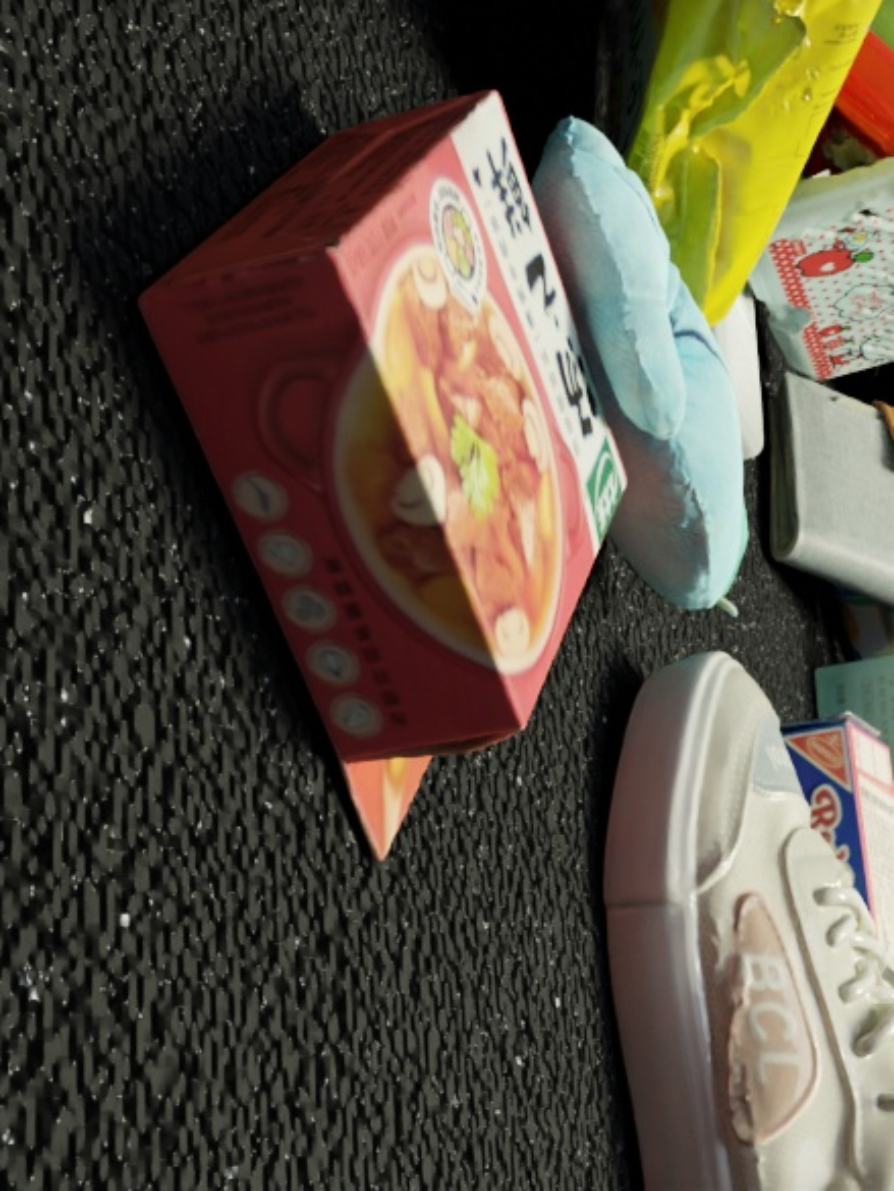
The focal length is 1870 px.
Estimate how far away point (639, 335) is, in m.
0.487
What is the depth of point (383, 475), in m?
0.374
